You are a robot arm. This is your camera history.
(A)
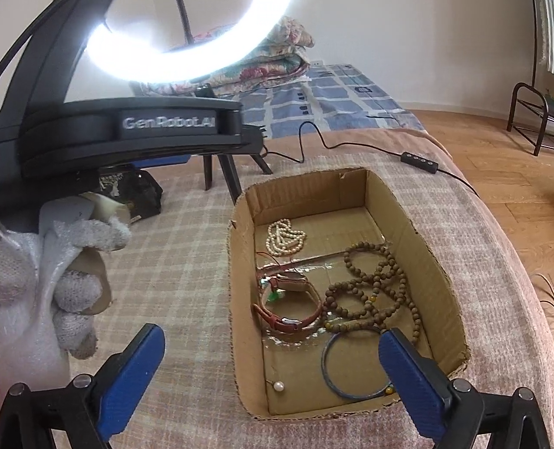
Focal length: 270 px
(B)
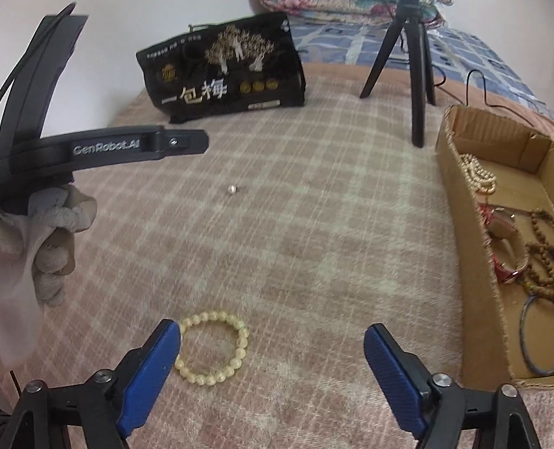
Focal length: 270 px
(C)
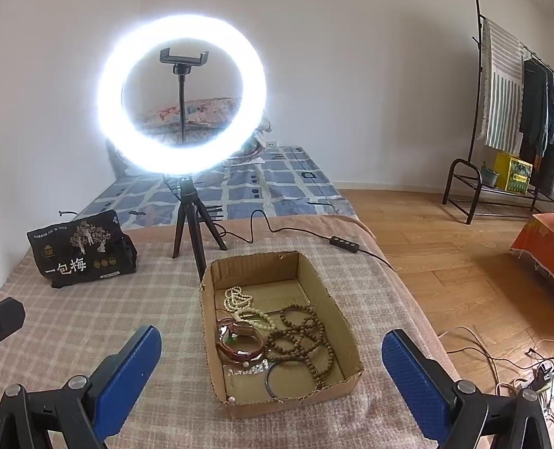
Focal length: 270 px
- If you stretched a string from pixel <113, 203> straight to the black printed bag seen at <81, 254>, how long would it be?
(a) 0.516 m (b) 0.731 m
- a
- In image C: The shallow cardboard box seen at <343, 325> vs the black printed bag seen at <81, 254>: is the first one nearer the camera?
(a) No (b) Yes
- b
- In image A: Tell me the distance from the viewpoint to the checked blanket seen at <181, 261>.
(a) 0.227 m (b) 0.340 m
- b
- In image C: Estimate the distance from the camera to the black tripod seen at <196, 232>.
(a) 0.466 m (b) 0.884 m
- a
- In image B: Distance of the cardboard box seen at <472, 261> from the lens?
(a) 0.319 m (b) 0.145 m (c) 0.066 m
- b
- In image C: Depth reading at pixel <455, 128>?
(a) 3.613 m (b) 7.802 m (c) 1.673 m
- c
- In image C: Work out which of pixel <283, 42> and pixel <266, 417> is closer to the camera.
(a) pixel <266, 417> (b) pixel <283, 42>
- a
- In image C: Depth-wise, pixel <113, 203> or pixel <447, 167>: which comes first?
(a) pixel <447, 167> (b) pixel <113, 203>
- b
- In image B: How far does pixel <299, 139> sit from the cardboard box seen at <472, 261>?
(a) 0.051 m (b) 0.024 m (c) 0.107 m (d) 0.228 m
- d
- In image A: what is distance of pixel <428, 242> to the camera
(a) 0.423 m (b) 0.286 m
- b
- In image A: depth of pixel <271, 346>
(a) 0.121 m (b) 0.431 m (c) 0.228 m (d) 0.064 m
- c
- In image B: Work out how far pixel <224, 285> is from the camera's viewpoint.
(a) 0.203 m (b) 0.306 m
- a
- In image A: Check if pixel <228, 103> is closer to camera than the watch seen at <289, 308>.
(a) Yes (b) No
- a
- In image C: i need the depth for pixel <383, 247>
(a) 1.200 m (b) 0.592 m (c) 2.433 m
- a
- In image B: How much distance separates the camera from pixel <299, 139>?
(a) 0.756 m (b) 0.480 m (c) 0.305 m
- c
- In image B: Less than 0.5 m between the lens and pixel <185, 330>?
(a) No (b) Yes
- b
